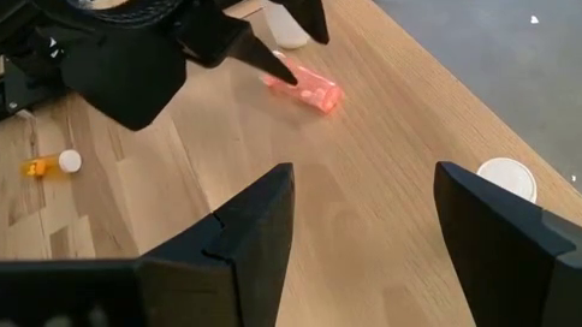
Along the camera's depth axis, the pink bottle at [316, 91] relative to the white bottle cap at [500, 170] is farther.
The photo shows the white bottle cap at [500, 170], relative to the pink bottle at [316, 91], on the right.
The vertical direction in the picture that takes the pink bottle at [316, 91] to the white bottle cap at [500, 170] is down.
